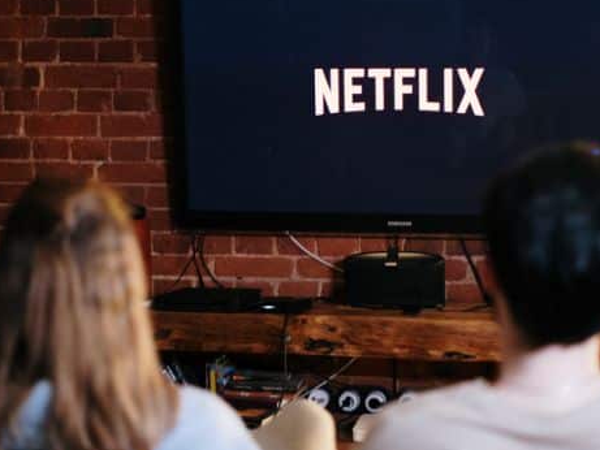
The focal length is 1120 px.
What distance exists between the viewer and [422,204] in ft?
12.2

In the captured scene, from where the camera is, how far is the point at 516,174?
1.26 meters

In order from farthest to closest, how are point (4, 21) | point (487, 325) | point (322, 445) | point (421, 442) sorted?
point (4, 21)
point (487, 325)
point (322, 445)
point (421, 442)

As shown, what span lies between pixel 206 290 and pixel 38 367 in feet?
7.77

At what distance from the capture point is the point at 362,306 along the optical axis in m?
3.63

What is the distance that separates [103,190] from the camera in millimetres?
1422

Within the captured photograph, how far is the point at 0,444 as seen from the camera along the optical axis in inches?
55.5

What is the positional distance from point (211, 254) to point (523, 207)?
2.78m

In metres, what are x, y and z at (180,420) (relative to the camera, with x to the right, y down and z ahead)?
(-0.16, 0.25, 1.46)

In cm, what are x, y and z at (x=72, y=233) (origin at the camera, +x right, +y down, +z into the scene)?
(-28, 1, 137)

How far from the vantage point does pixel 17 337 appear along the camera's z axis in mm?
1407

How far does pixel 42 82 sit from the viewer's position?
403 centimetres

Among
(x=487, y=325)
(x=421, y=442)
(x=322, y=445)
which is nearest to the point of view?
(x=421, y=442)

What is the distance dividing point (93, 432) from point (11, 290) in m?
0.20

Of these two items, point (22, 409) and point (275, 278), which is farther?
point (275, 278)

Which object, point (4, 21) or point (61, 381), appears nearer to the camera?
point (61, 381)

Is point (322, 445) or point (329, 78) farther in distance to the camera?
point (329, 78)

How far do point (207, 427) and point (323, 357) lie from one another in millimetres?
2450

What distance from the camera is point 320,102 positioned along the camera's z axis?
3728mm

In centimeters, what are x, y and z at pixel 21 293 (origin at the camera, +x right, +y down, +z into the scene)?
(-34, 8, 139)

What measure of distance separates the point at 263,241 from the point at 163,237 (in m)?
0.36

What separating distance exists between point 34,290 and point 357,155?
7.96 ft

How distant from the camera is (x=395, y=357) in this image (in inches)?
139
